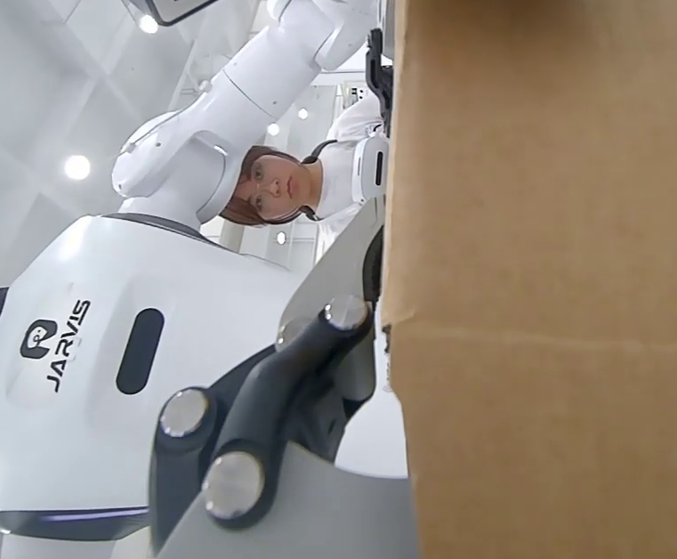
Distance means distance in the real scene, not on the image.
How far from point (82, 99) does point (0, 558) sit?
187.01 inches

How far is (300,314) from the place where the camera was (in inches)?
3.76

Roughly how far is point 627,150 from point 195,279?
0.420 metres

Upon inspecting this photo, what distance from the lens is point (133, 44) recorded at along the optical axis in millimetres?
4454

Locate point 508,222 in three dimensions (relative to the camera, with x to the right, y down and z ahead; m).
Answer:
(0.026, -0.009, 0.063)

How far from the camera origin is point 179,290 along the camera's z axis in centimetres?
43.0

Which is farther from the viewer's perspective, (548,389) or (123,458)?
(123,458)

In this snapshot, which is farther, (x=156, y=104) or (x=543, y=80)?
(x=156, y=104)

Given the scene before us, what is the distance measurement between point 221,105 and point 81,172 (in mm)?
4616

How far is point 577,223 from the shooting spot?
6.1 centimetres

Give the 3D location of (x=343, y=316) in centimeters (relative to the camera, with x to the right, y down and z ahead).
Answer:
(0.1, 0.7, 8.6)

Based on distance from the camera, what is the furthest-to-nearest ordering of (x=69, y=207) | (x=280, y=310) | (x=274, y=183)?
(x=69, y=207) → (x=274, y=183) → (x=280, y=310)

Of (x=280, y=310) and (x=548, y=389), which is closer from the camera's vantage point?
(x=548, y=389)

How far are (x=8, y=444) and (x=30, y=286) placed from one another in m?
0.133

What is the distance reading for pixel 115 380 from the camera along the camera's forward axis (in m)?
0.392

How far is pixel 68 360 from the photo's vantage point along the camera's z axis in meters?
0.383

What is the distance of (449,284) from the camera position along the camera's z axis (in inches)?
2.42

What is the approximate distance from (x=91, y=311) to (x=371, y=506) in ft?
1.286

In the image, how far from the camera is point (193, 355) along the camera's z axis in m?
0.416

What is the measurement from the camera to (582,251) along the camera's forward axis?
0.060 m

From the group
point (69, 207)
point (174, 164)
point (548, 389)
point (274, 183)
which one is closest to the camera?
point (548, 389)

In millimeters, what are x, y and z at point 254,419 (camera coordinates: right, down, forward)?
(-12, 21, 72)

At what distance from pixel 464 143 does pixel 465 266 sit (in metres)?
0.022
